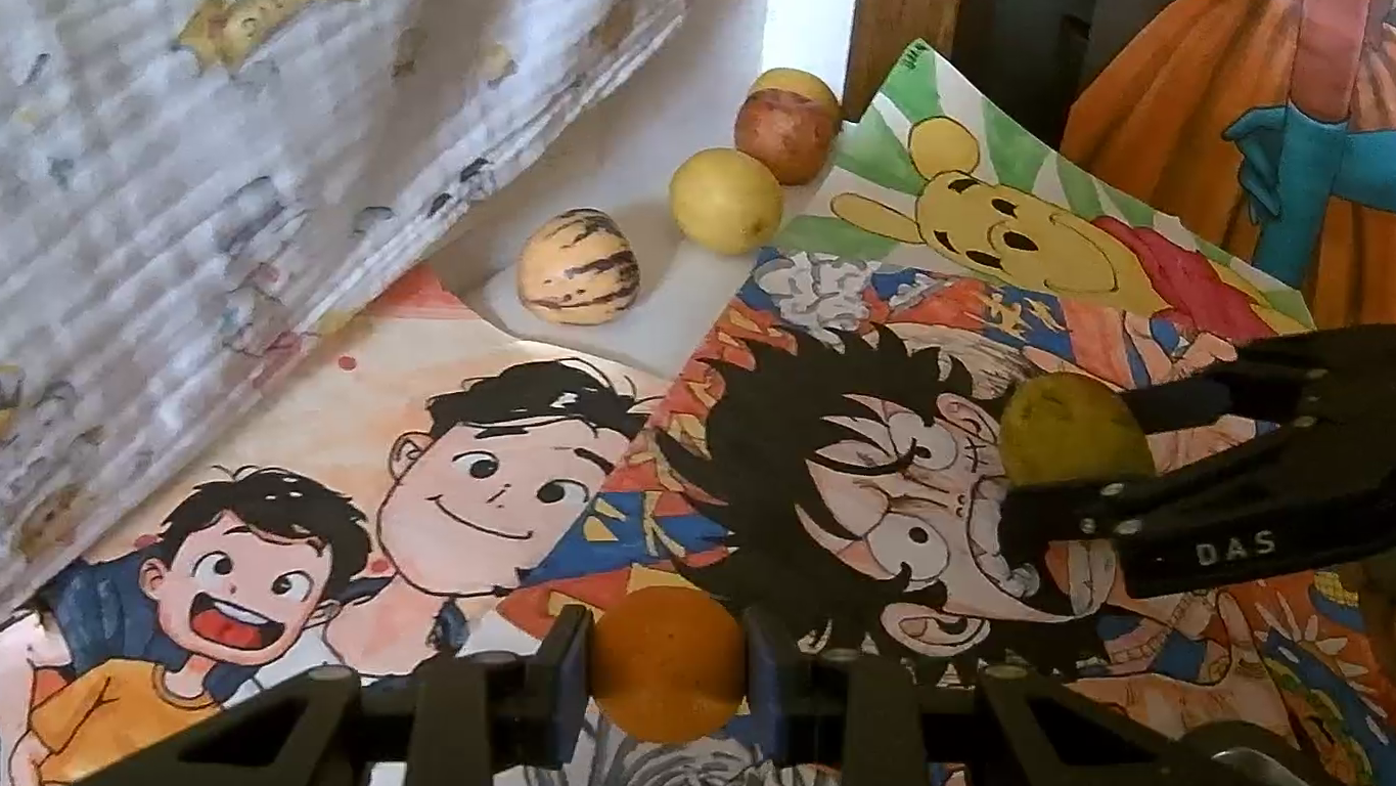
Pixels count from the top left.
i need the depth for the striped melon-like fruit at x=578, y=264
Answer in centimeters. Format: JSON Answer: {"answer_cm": 30.6}
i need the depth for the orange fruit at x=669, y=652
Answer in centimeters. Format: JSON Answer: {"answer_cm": 13.8}
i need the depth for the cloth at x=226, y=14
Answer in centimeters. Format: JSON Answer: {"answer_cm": 15.6}
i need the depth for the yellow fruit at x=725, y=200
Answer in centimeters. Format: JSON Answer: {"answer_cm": 36.7}
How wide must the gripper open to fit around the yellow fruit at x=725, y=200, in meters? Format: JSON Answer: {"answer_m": 0.059}
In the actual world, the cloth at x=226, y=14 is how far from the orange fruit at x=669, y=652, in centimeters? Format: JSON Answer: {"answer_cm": 19.7}
